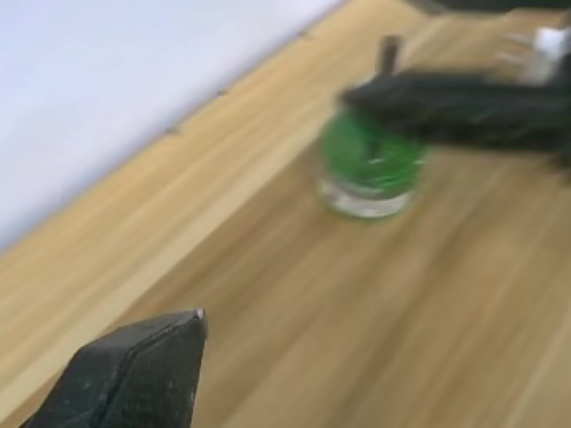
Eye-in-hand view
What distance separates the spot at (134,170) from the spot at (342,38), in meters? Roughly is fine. 0.14
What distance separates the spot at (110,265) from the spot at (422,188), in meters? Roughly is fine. 0.14
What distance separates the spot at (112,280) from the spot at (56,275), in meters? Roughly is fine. 0.02
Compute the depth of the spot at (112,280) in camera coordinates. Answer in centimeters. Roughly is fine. 26
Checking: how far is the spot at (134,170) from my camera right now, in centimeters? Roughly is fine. 30
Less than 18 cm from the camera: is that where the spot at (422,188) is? Nope
